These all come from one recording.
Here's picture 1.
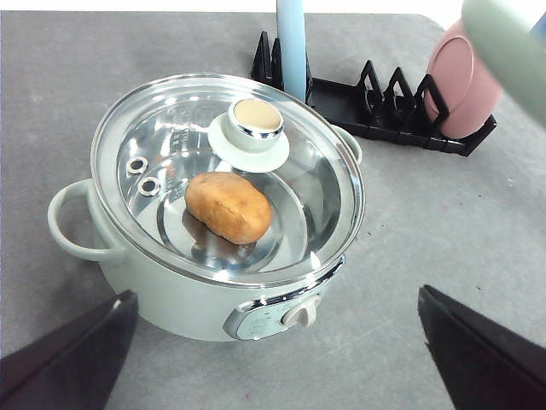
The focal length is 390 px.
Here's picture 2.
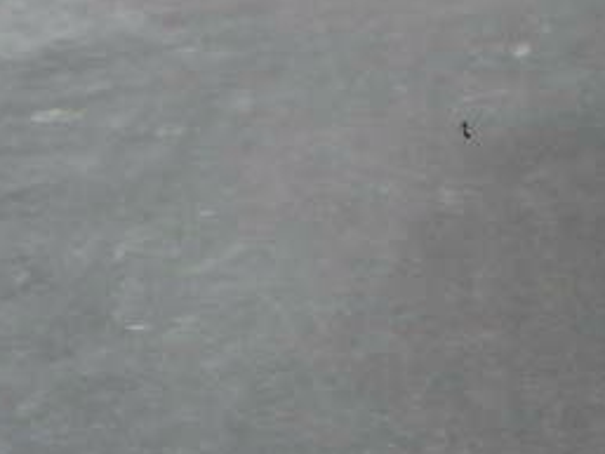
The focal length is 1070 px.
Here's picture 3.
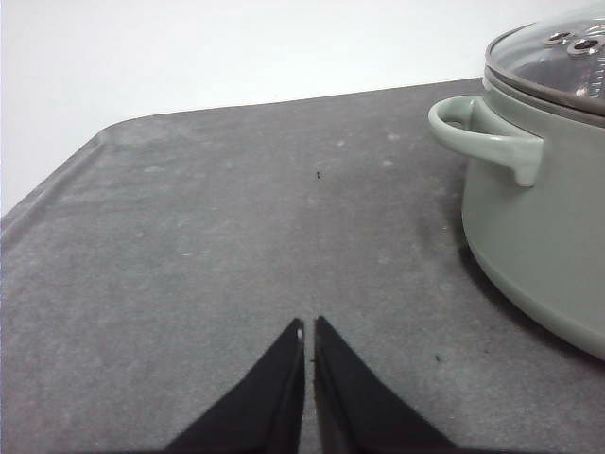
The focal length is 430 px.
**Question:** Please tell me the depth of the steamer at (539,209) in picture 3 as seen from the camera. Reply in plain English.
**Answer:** The distance between the lens and the steamer at (539,209) in picture 3 is 210 mm.

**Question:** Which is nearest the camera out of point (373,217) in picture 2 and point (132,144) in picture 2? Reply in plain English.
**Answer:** For point (373,217) in picture 2 versus point (132,144) in picture 2, closer to the camera is point (373,217) in picture 2.

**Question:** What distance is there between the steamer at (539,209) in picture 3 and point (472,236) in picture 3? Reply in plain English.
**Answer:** A straight line from the steamer at (539,209) in picture 3 to point (472,236) in picture 3 would be 75 mm long.

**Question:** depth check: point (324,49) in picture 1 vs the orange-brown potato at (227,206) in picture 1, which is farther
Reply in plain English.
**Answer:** Between point (324,49) in picture 1 and the orange-brown potato at (227,206) in picture 1, the more distant from the lens is point (324,49) in picture 1.

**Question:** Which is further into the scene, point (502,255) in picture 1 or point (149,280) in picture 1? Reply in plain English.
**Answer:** Of the pair point (502,255) in picture 1 and point (149,280) in picture 1, the one farther out is point (502,255) in picture 1.

